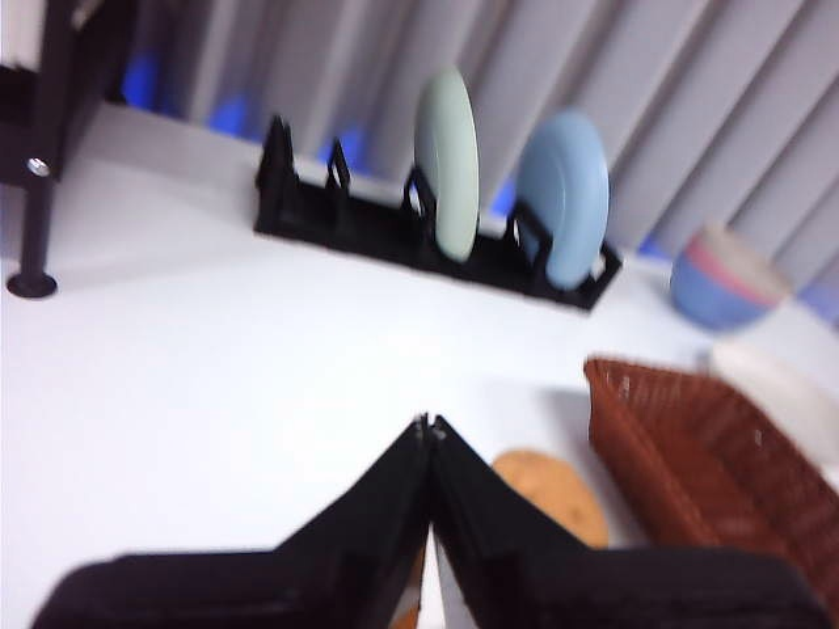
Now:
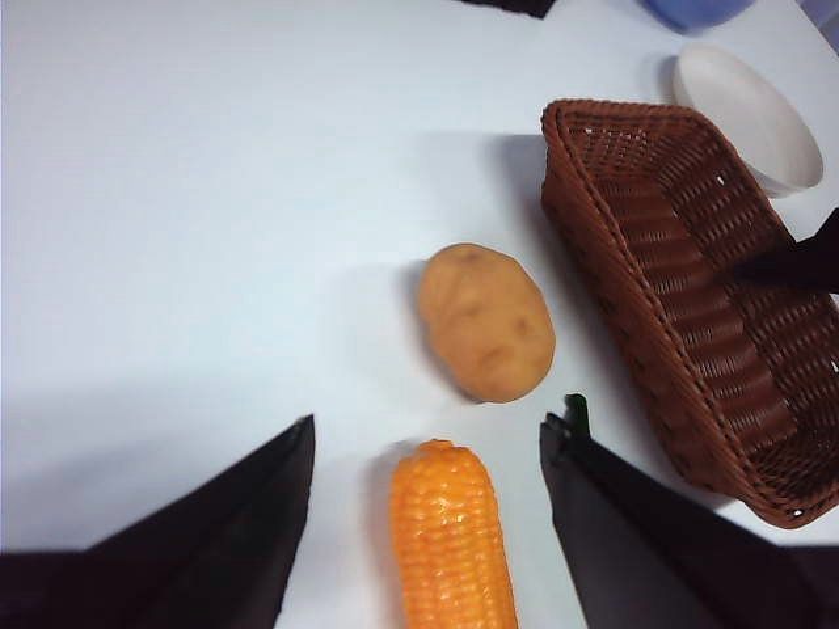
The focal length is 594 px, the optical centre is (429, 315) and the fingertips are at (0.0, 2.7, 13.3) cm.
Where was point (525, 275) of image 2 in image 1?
[576, 477]
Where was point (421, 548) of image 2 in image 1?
out of view
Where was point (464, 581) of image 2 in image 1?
out of view
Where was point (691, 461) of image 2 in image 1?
out of view
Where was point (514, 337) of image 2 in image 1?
[569, 521]
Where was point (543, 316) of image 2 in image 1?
[594, 511]
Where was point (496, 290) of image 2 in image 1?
[552, 479]
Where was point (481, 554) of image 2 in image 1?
out of view
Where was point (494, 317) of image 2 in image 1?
[552, 502]
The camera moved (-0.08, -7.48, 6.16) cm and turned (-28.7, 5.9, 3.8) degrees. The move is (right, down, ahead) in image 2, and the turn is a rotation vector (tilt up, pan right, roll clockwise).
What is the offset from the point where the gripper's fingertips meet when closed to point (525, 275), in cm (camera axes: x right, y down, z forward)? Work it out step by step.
Same point in image 1: (576, 477)
Lens distortion: small
Without the rotation = (576, 477) rotated by (28.7, -5.9, -3.8) degrees = (511, 165)
Disparity in y = 165 − 275 = -110 px
Pixels from centre = 165 − 315 = -150 px
Depth = (focal length × move down − pixels from centre × move ahead) ÷ disparity = (594 × (-7.48) − (-150) × 6.16) ÷ (-110) = (-4443.12 − (-924)) ÷ (-110) = -3519.12 ÷ (-110) = 32.0 cm
Right of the camera = (x − centre x) × depth ÷ focal length = (525 − 429) × 32.0 ÷ 594 = 5.2 cm
Down from the camera = (y − centre y) × depth ÷ focal length = (275 − 315) × 32.0 ÷ 594 = -2.2 cm
Offset = (right, down, depth) − fingertips = (5.2, -2.2, 32.0) − (0.0, 2.7, 13.3) = (5.2, -4.9, 18.7) cm
Between the fingers? no
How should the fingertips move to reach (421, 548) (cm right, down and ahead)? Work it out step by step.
Same point in image 1: out of view, so can't triangulate
Depth by eye ≈ 24.1 cm
Right of the camera = (x − centre x) × depth ÷ focal length = (421 − 429) × 24.1 ÷ 594 = -0.3 cm
Down from the camera = (y − centre y) × depth ÷ focal length = (548 − 315) × 24.1 ÷ 594 = 9.5 cm
Offset = (right, down, depth) − fingertips = (-0.3, 9.5, 24.1) − (0.0, 2.7, 13.3) = (-0.3, 6.8, 10.8) cm
Between the fingers? no
